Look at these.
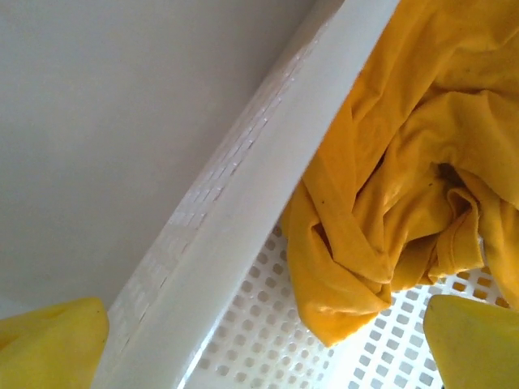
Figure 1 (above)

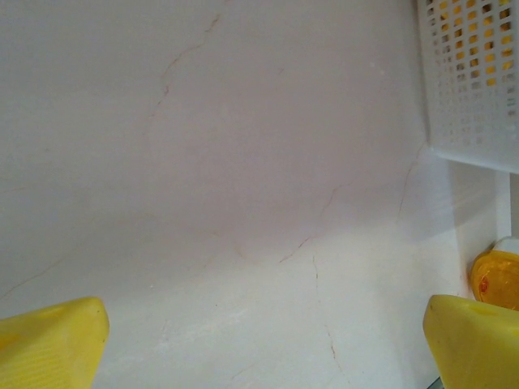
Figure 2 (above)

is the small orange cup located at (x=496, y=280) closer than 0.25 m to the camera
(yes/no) no
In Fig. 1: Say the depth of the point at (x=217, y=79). 0.168 m
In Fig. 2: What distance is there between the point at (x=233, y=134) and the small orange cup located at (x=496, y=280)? 0.403 m
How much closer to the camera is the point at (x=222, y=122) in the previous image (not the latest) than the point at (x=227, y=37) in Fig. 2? 0.048 m
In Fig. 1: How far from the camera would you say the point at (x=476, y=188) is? 0.210 m
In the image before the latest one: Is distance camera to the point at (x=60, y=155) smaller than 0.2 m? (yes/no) yes
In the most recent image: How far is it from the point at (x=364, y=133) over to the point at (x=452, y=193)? 0.187 m
